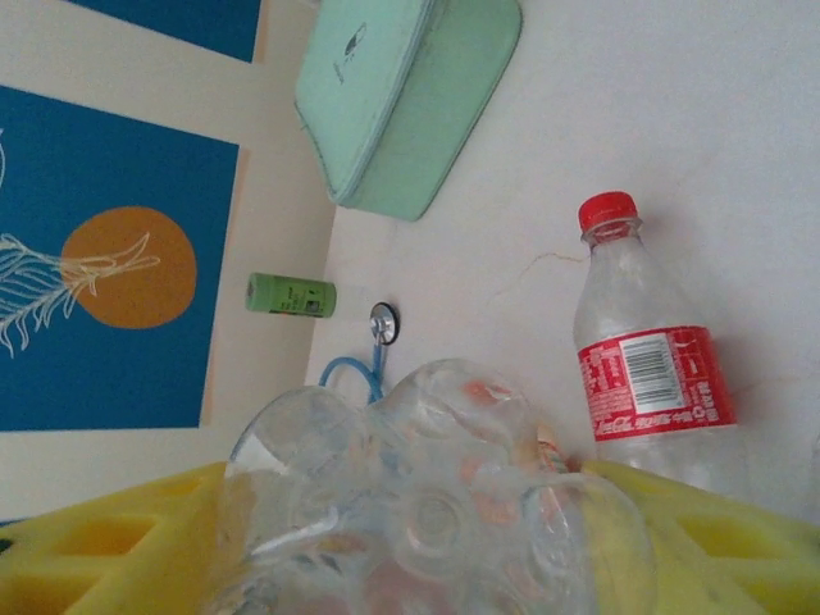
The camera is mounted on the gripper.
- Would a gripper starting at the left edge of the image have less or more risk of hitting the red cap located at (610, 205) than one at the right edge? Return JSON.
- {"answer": "less"}
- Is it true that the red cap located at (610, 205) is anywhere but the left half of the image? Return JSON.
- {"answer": "yes"}
